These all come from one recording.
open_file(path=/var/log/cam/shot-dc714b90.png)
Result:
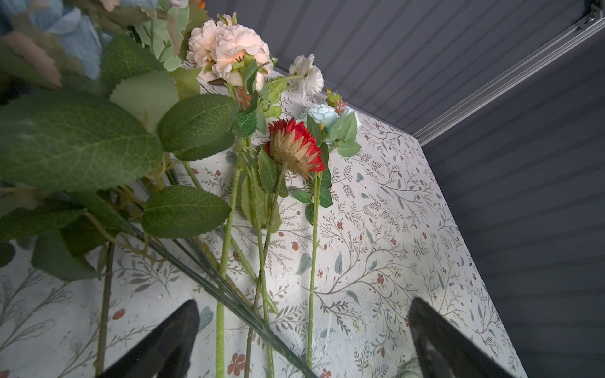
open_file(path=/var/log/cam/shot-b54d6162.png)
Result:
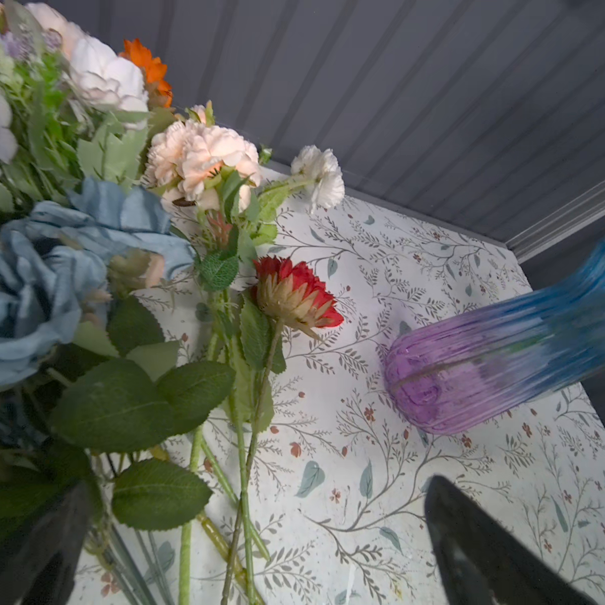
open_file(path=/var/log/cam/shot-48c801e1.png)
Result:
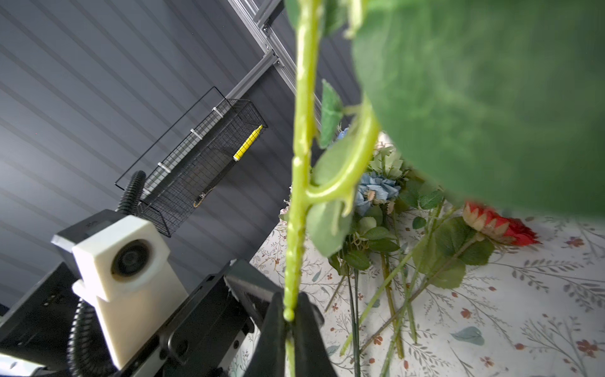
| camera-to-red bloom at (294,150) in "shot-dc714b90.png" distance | 11.0 in |
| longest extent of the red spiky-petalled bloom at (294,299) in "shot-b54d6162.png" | 3.3 in |
